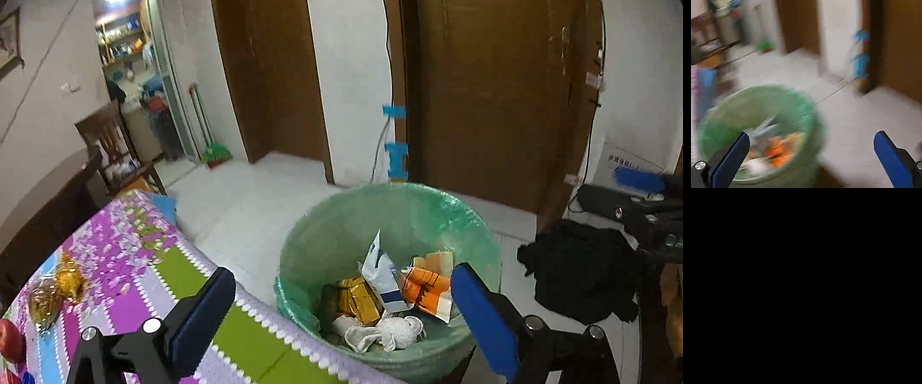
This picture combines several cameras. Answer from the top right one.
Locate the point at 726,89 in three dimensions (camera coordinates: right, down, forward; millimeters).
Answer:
(-977, -44, 1734)

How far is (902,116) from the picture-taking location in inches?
43.36

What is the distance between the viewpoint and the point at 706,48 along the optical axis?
5.739ft

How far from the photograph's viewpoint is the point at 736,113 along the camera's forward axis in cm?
38.0

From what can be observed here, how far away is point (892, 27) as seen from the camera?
40.73 inches

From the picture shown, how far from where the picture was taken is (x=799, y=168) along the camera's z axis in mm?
239

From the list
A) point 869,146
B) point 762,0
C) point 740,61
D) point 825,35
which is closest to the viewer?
point 869,146

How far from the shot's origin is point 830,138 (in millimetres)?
1091

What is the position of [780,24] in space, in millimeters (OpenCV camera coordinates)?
(-366, -969, 2013)

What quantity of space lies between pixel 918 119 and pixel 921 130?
112mm

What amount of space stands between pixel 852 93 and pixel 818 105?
35.4 cm

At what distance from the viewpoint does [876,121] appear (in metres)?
1.123

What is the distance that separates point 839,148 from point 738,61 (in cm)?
214.4

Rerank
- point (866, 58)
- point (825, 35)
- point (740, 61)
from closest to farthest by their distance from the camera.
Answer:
point (866, 58) < point (825, 35) < point (740, 61)

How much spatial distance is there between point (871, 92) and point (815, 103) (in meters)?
0.551

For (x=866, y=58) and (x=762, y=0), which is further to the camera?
(x=762, y=0)

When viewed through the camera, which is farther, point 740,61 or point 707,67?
point 740,61

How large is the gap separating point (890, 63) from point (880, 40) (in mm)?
228

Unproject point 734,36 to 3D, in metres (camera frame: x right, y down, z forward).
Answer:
(-1.607, -1.247, 3.021)

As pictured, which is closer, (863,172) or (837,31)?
(863,172)

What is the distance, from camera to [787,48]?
2273 mm

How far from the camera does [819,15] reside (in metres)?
1.320

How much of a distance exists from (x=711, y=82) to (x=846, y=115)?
3.297 feet
